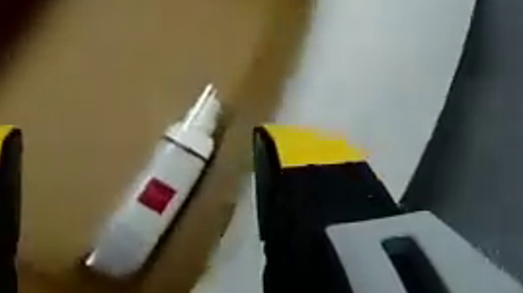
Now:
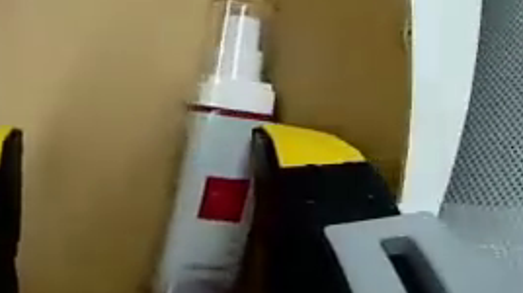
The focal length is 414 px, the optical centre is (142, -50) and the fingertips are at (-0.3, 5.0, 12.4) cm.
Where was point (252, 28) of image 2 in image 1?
[215, 105]
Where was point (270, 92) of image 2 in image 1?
[211, 145]
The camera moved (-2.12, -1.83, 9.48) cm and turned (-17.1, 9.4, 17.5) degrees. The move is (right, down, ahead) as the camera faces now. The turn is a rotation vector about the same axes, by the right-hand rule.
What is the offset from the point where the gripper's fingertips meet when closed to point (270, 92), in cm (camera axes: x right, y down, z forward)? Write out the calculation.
Match in image 1: (211, 145)
Lens distortion: too large to triangulate
Depth by eye ≈ 13.0 cm
Right of the camera ≈ 4.4 cm
Down from the camera ≈ 4.8 cm
Offset = (right, down, depth) - fingertips = (4.4, 4.8, 13.0) - (-0.3, 5.0, 12.4) = (4.7, -0.2, 0.6) cm
Would closing now pinch that exact spot? maybe
